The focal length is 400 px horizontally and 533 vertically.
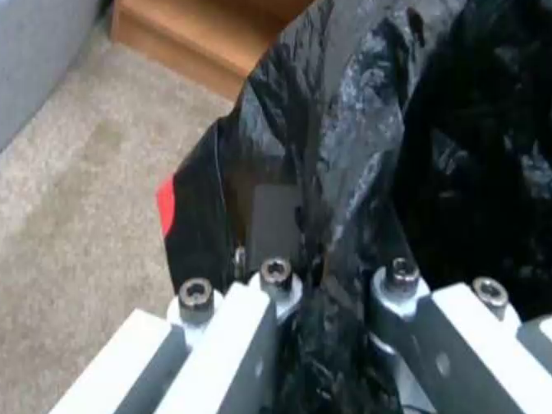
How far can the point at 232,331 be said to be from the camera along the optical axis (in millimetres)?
84

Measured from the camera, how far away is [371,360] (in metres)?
0.100

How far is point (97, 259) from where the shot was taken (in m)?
0.499

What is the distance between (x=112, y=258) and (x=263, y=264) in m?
0.453

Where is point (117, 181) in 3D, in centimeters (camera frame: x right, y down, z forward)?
(-23.1, -2.9, 58.4)

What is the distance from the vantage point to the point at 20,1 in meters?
0.451

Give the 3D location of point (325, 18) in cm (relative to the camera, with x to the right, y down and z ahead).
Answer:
(1.6, -4.7, 13.0)

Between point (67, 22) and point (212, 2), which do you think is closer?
point (67, 22)

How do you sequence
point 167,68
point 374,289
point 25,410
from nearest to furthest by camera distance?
1. point 374,289
2. point 25,410
3. point 167,68

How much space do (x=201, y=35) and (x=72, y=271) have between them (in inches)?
18.23

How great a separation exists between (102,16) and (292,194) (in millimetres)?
841

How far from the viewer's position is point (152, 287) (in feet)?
1.664

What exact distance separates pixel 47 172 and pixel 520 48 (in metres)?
0.559

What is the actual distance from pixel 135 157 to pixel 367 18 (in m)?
0.567

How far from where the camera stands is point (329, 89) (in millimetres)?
111

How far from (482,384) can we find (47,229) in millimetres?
529

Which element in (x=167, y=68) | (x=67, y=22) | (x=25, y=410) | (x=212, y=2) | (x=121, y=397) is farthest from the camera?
(x=212, y=2)

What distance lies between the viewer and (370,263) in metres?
0.103

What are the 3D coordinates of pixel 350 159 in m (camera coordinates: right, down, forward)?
(0.020, -0.009, 0.106)

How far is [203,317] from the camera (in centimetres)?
9.4

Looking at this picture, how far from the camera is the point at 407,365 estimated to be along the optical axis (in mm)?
96

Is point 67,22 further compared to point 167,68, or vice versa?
point 167,68

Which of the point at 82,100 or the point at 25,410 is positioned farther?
the point at 82,100
